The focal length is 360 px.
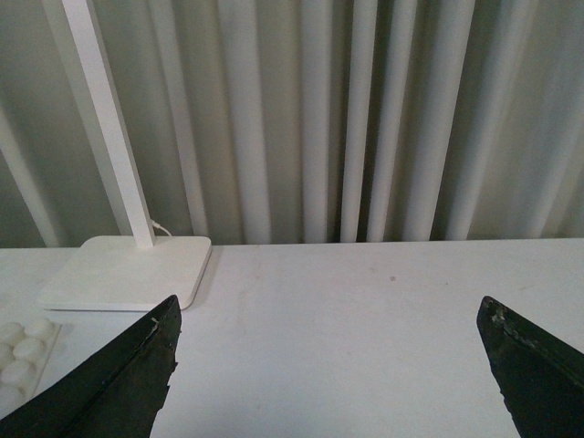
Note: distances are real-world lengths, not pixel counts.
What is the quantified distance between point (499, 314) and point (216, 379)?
0.36 m

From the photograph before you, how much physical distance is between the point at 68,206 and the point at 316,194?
1.444ft

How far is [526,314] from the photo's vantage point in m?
0.48

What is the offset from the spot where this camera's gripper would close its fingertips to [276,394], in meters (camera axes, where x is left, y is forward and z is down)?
(0.024, 0.273, 0.154)

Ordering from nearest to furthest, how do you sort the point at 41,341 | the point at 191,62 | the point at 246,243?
the point at 41,341 → the point at 191,62 → the point at 246,243

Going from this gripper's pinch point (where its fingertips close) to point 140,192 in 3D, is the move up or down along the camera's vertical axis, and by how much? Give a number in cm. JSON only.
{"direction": "up", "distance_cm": 6.6}

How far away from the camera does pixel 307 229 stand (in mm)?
650

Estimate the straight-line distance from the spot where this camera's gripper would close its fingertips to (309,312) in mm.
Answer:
392

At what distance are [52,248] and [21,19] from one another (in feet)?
1.14

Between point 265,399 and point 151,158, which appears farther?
point 151,158

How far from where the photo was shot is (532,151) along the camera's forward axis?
1.960 feet

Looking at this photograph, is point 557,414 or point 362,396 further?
point 362,396

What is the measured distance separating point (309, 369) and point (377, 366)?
0.08 meters

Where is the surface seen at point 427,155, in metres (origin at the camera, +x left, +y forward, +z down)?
(-0.208, 0.558, -0.105)

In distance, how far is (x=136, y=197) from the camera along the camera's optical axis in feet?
1.69

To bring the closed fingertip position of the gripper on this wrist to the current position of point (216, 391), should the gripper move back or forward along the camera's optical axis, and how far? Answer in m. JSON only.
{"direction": "forward", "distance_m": 0.276}

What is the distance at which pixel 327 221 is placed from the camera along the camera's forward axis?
2.076 ft

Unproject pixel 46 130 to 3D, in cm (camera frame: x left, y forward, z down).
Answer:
(39.0, 57.2, -14.9)

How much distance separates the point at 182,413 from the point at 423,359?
26.7cm

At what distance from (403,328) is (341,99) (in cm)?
32.9

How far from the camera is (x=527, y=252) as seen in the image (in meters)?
0.60

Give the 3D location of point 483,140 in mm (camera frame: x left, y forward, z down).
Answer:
(-292, 553, -128)

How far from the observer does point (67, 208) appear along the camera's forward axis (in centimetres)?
64.5

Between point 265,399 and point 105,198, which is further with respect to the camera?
point 105,198

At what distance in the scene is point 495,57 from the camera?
0.50 metres

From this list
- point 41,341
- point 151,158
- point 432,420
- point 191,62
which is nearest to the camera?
point 432,420

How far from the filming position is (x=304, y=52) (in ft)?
1.61
